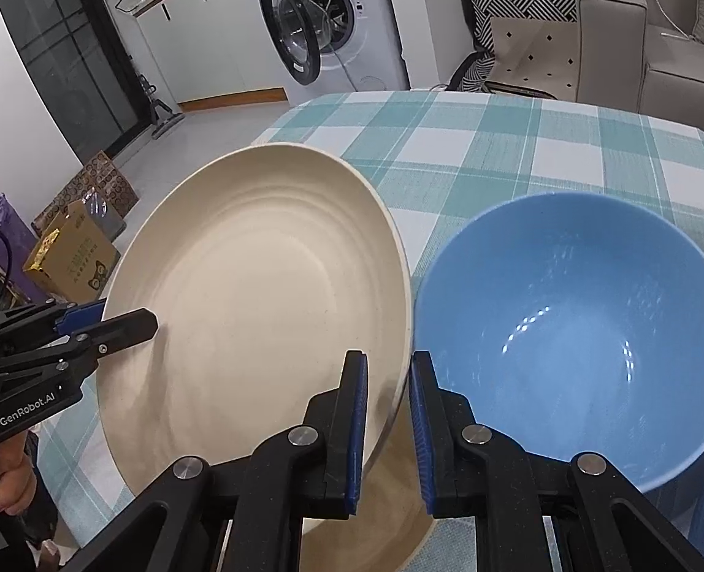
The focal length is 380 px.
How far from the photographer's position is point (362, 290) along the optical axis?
0.163 metres

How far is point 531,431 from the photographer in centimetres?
19.3

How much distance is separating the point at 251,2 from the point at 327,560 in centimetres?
180.8

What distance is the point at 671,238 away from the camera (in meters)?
0.153

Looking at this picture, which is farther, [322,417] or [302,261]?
[302,261]

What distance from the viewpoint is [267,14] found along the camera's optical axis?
1.220m

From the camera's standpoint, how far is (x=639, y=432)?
149 mm

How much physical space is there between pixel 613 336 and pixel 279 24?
1604 millimetres

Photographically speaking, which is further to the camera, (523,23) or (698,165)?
(523,23)

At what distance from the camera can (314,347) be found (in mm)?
165

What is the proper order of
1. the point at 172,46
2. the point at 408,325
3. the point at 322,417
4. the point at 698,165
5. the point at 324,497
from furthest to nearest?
the point at 172,46
the point at 698,165
the point at 408,325
the point at 322,417
the point at 324,497

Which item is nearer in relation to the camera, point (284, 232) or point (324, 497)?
point (324, 497)

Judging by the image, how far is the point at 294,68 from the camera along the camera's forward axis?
133.8 cm

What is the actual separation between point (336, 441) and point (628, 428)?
184 millimetres

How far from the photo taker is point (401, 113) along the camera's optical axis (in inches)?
18.78

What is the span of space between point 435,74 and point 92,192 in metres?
1.532

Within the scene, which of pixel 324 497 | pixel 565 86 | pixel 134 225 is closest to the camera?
pixel 324 497

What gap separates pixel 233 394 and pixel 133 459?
76 mm

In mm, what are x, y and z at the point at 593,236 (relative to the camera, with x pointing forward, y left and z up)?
(193, -145, 29)

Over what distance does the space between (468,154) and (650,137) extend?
24.0 cm

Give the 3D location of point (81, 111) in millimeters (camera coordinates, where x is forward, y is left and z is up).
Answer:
(1751, 1766, 1073)

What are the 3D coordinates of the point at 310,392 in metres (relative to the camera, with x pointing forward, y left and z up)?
(0.157, 0.018, -0.046)

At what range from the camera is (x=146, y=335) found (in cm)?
19.7
